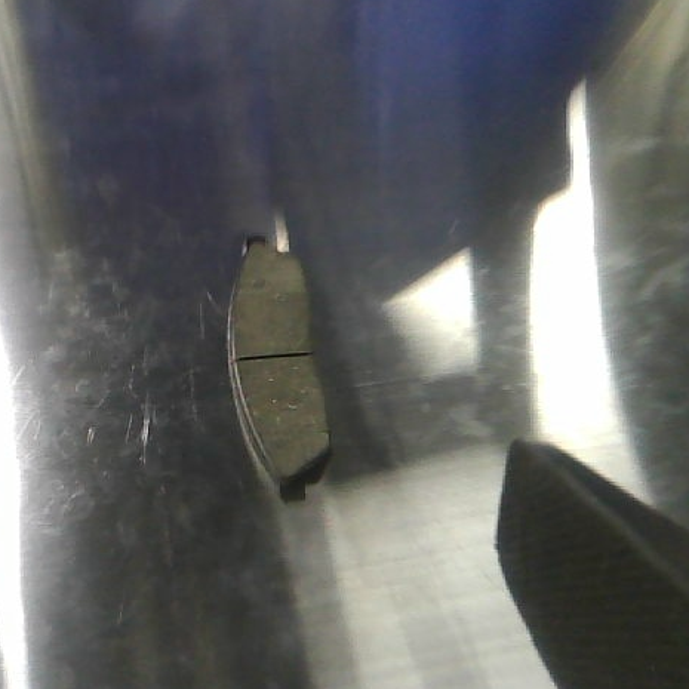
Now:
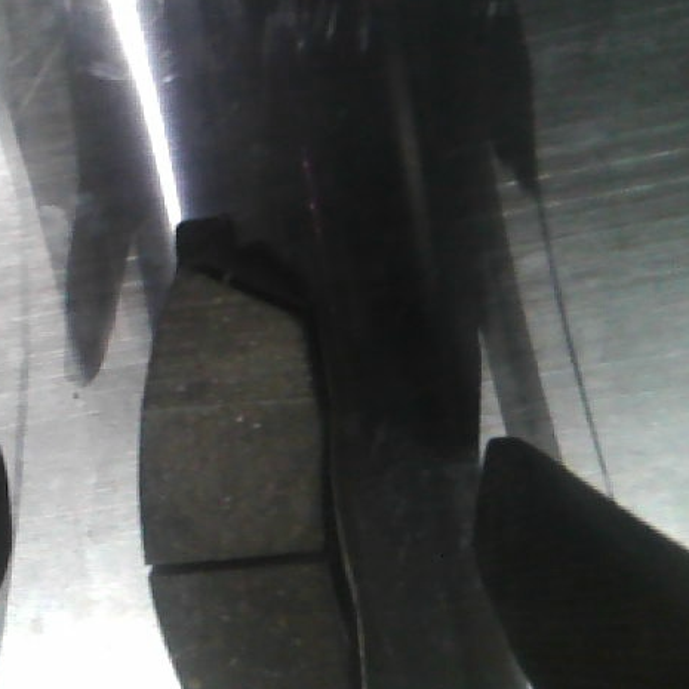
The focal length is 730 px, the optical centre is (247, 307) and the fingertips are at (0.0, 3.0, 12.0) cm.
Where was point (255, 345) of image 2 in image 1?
[282, 268]
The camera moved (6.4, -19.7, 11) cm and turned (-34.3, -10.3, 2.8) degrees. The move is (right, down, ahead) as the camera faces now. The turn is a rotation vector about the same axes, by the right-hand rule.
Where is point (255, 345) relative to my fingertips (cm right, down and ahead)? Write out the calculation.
Match in image 1: (282, 268)
Lens distortion: small
With the camera's turn undone = (282, 268) rotated by (34.3, 10.3, -2.8) degrees = (432, -268)
Parallax in y = -268 - 345 = -613 px
Pixels from centre = -268 - 307 = -575 px
Depth = (focal length * move down - pixels from centre * move ahead) / parallax = (730 * (-19.7) - (-575) * 11) / (-613) = (-14381 - (-6325)) / (-613) = -8056 / (-613) = 13.1 cm
Right of the camera = (x - centre x) * depth / focal length = (255 - 247) * 13.1 / 730 = 0.1 cm
Down from the camera = (y - centre y) * depth / focal length = (345 - 307) * 13.1 / 730 = 0.7 cm
From the fingertips = (right, down, depth) - fingertips = (0.1, 0.7, 13.1) - (0.0, 3.0, 12.0) = (0.1, -2.3, 1.1) cm
Between the fingers? no
